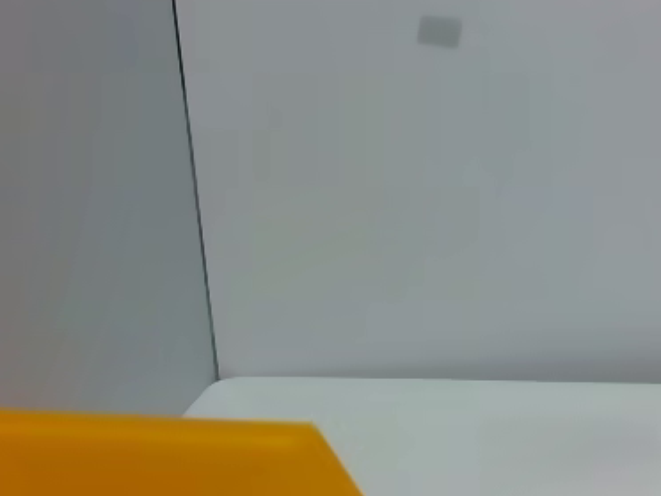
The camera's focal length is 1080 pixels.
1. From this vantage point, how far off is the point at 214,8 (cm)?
around 81.5 centimeters
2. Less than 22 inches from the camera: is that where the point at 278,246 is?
nope
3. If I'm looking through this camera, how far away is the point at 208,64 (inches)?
around 32.5 inches
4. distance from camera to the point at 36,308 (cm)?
around 60.5 centimeters
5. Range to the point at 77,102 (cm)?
around 66.0 centimeters
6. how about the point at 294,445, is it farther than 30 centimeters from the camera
yep
